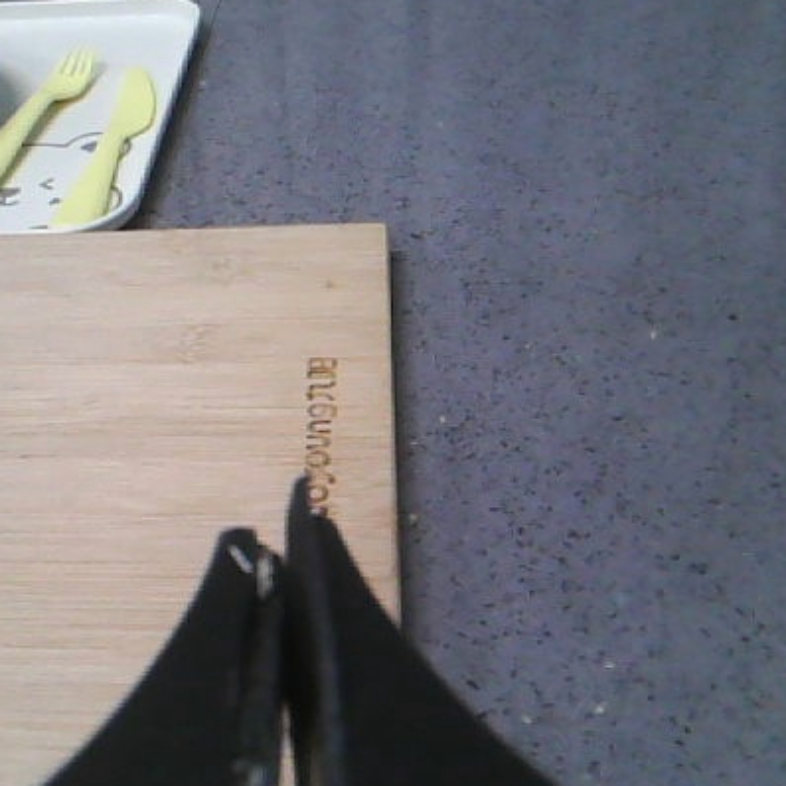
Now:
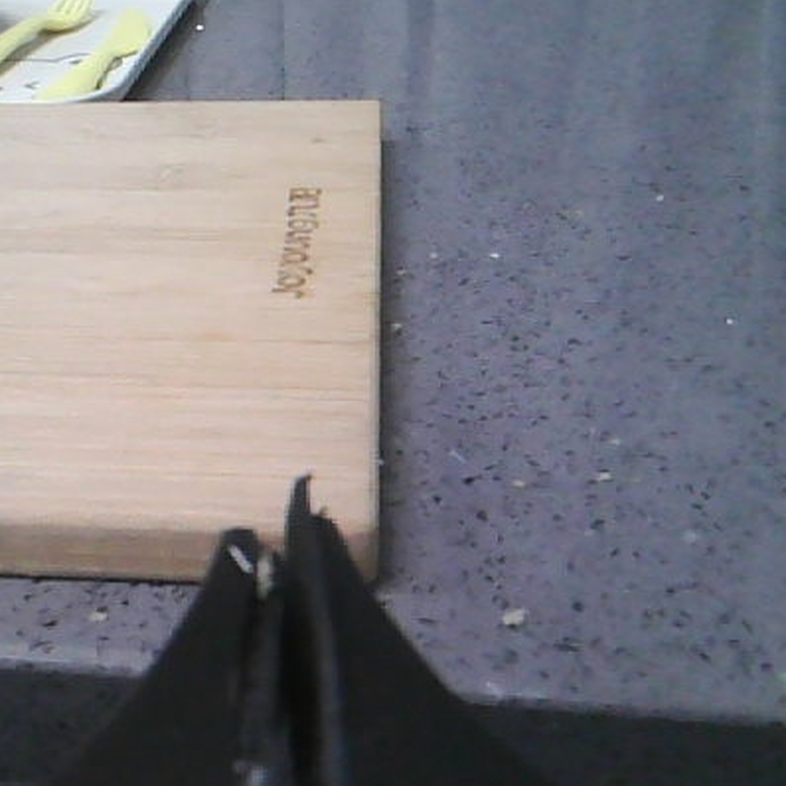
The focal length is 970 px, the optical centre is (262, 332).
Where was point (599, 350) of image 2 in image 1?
[596, 545]
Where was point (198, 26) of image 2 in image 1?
[201, 82]
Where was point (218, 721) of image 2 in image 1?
on the gripper
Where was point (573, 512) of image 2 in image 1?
[573, 752]
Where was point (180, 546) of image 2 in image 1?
out of view
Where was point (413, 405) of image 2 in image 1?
[431, 621]
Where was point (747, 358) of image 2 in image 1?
[728, 554]
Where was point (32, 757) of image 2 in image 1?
out of view
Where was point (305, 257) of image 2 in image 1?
[326, 459]
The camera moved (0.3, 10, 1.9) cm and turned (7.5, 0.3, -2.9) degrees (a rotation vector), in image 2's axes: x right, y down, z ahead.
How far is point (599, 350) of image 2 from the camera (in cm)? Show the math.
Match in image 1: (596, 545)
Lens distortion: small
Corrected for the turn = (596, 545) rotated by (-7.5, -0.3, 2.9) degrees = (589, 700)
Shift in y = 700 - 350 = 350 px
Pixels from centre = 700 - 332 = 368 px
Depth = (focal length * move down - pixels from centre * move ahead) / shift = (970 * 10 - 368 * 1.9) / 350 = (9700 - 699.2) / 350 = 9000.8 / 350 = 25.7 cm
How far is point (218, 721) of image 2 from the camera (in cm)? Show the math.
Match in image 1: it moves with the camera, so can't triangulate
Depth: about 7.4 cm
